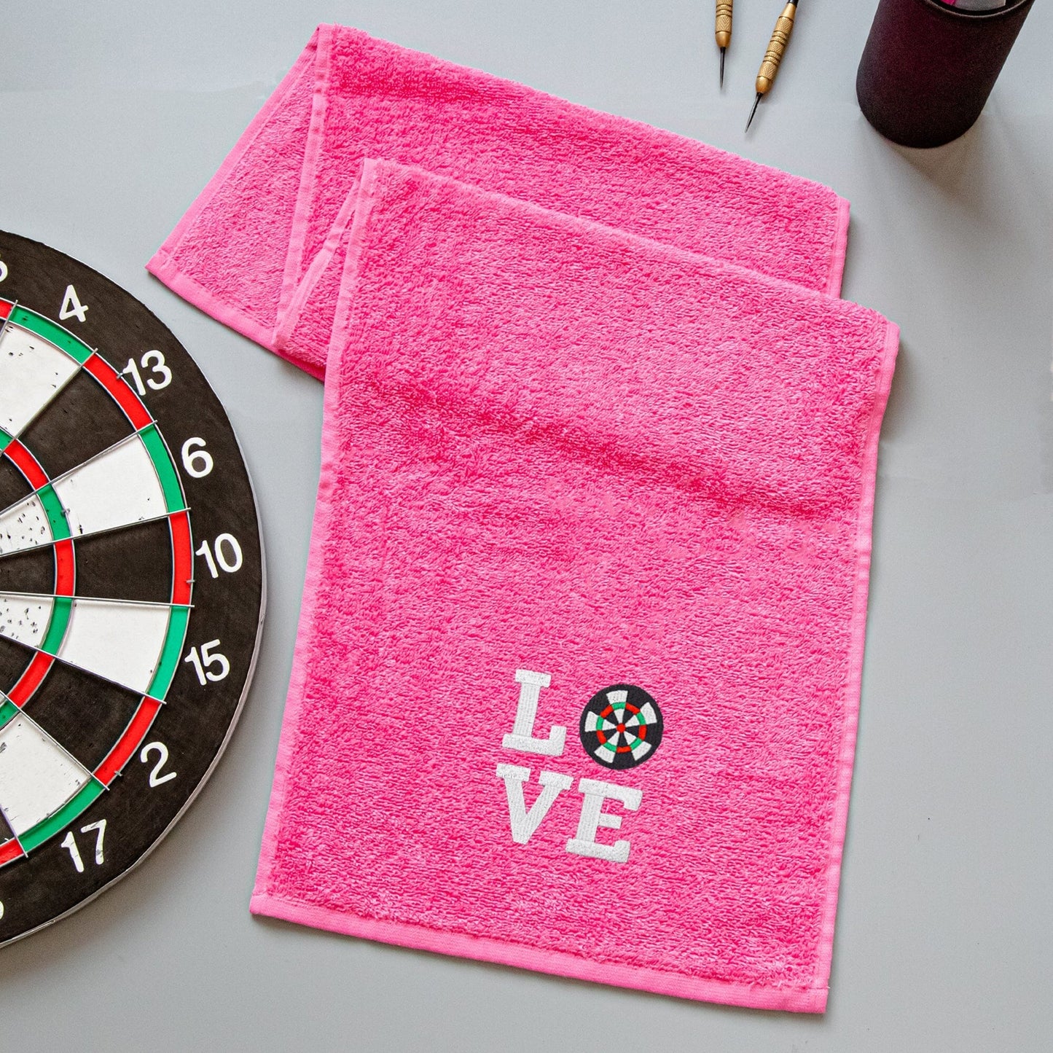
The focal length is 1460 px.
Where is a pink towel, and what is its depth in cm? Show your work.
Location: (580, 603)
Edge pixels: (561, 218), (599, 976)
Size in pixels = sqrt((599 - 561)^2 + (976 - 218)^2) = 759 px
Real size: about 41.0 cm
Distance from the camera = focal length * real size / size in pixels = 1460 * 41.0 / 759 = 78.9 cm
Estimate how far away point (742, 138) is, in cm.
83.5
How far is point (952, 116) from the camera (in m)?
0.81
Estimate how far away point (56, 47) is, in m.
0.83
